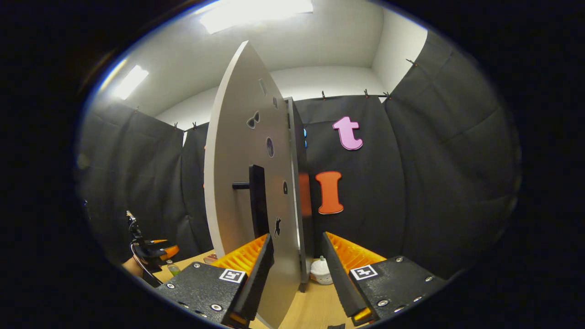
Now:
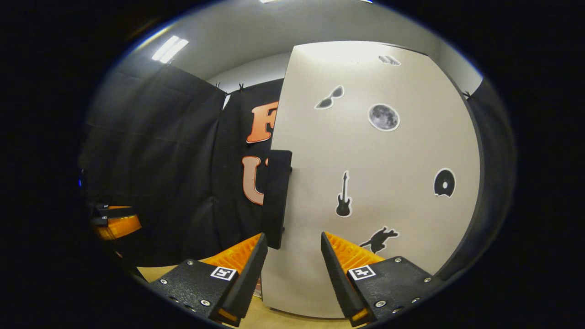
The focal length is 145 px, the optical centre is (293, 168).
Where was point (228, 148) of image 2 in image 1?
[192, 177]
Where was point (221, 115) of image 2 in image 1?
[183, 151]
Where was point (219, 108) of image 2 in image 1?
[180, 144]
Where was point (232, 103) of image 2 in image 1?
[189, 139]
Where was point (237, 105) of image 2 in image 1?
[193, 142]
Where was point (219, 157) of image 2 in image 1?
[188, 187]
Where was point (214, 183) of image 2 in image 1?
[188, 209]
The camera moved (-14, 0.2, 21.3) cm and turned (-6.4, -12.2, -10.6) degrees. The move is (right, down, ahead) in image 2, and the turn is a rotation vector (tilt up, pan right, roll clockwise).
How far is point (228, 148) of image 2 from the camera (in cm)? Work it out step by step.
Same point in image 1: (192, 177)
Lens distortion: too large to triangulate
Estimated depth ≈ 93.4 cm
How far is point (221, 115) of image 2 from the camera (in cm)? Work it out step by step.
Same point in image 1: (183, 151)
Lens distortion: too large to triangulate
Estimated depth ≈ 98.4 cm
